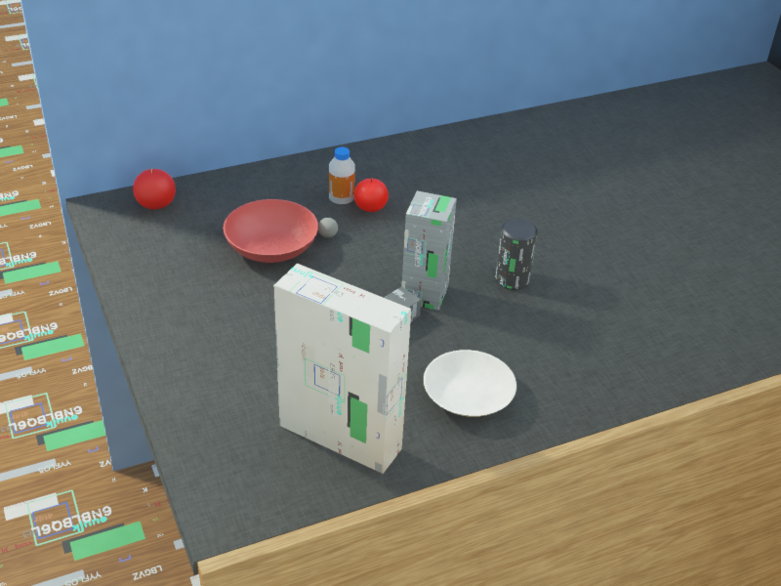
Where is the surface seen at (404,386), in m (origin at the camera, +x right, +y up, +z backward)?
(0.021, -0.139, -1.570)

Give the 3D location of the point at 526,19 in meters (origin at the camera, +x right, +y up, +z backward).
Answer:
(0.304, 0.612, -2.351)

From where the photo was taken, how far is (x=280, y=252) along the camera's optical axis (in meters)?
2.036

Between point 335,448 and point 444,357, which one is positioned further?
point 444,357

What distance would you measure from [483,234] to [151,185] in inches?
26.28

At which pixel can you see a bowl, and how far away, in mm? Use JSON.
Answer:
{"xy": [270, 230], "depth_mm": 2088}

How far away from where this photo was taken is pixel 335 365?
5.040 feet

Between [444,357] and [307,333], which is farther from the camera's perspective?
[444,357]

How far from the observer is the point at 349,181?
7.036 ft

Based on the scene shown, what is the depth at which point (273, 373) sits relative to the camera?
70.26 inches

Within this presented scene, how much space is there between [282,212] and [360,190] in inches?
6.43

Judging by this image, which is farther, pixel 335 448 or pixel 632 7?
pixel 632 7

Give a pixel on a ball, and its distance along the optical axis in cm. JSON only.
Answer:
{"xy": [327, 228], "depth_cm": 205.7}

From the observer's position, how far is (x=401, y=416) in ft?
5.273

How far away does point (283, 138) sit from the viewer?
2.280m

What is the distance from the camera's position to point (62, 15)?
1920 mm

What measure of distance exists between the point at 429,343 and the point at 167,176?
65.8cm

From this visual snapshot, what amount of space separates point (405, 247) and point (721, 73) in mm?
1258

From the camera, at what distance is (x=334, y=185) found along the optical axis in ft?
7.054
